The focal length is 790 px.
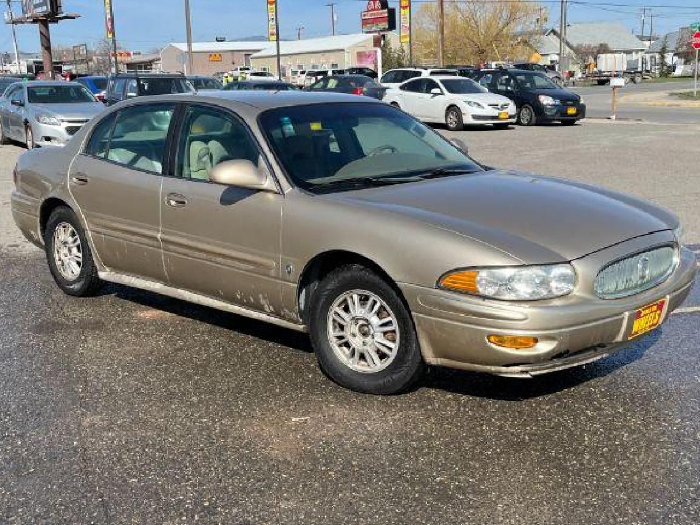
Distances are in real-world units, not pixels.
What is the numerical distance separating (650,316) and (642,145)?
1371 cm

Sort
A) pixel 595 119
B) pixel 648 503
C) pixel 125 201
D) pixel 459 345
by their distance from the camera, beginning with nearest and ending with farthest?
pixel 648 503 < pixel 459 345 < pixel 125 201 < pixel 595 119

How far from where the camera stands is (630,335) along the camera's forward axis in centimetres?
380

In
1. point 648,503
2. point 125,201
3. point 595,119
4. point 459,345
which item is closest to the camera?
point 648,503

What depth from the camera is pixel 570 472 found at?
3324 mm

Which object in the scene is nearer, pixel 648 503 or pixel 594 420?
pixel 648 503

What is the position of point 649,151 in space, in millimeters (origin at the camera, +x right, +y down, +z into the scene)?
(5786, -2137, 15395)

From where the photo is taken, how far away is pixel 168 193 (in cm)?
492

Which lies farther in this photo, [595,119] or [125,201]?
[595,119]

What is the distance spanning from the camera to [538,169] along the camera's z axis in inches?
522

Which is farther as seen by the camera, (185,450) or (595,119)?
(595,119)

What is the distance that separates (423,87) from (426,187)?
63.5ft

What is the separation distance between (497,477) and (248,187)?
2.12 metres

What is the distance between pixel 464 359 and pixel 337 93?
2.60 m

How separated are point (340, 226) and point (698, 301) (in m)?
3.06

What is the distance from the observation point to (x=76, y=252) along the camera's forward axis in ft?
19.4

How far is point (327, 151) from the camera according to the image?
4.74m

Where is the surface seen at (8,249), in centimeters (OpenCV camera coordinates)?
(-347, -13, 799)

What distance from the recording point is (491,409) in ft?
13.0

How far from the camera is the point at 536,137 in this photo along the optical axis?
19.4 m

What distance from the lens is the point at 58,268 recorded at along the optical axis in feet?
20.0

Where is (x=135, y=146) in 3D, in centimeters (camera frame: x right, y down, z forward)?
(-147, -79, 541)

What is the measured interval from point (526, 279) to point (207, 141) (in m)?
2.33
